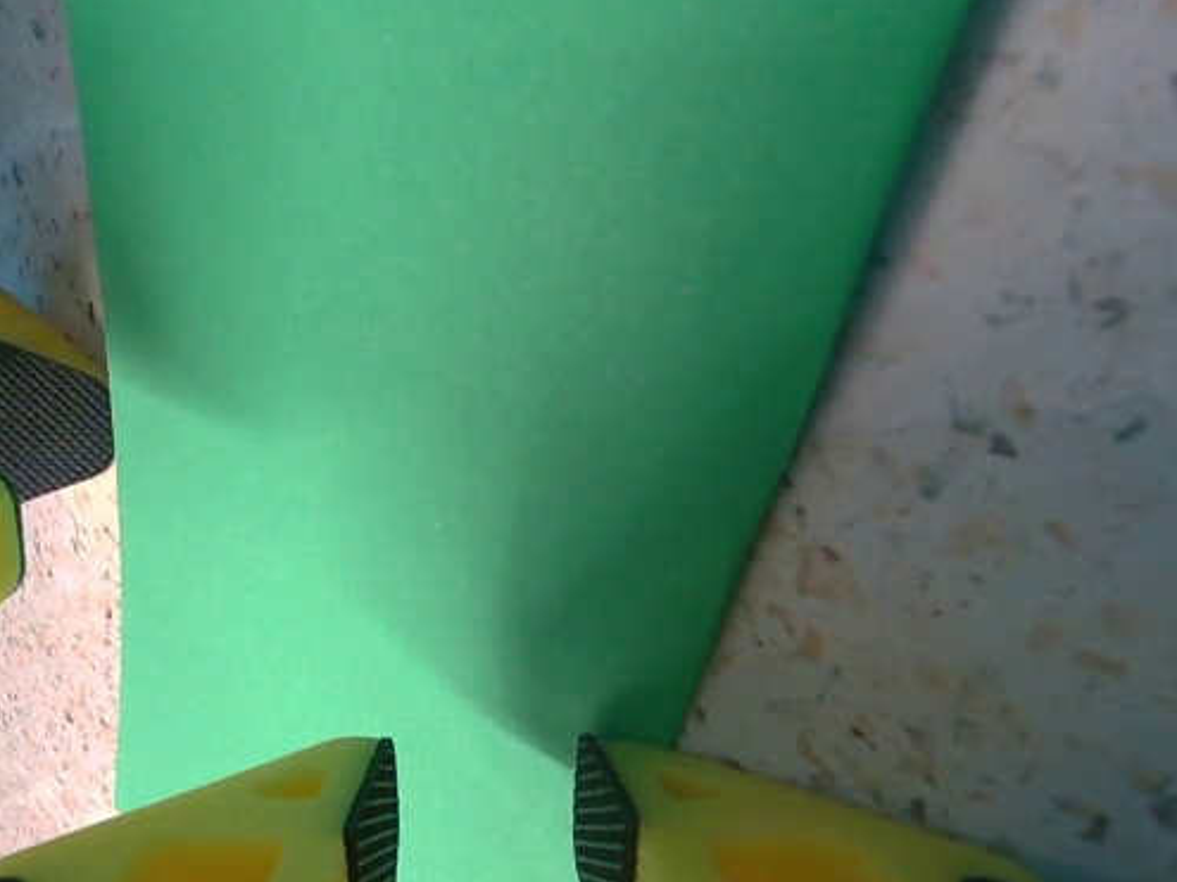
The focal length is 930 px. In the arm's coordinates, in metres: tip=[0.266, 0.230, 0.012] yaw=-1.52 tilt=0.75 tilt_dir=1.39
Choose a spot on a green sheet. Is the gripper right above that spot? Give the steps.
Green sheet: at (498, 160)
Going straight down, the gripper lands at: (536, 750)
Gap right in the picture ≈ -0.003 m
Gap up in the picture ≈ 0.059 m
Picture right, in the arm's axes = (cos(yaw), sin(yaw)) = (cos(-1.52), sin(-1.52)) = (0.051, -0.999)
Picture up, in the arm's axes = (-sin(yaw), cos(yaw)) = (0.999, 0.051)
Move = gap right × picture right + gap up × picture up = -0.003 × (0.051, -0.999) + 0.059 × (0.999, 0.051) = (0.059, 0.006) m
Goal = tip + move = (0.266, 0.230) + (0.059, 0.006) = (0.325, 0.236) m
Length of the move = √(0.059² + 0.006²) = 0.059 m
Lined up (within 0.02 m)? 0.059 ≥ 0.02, so no
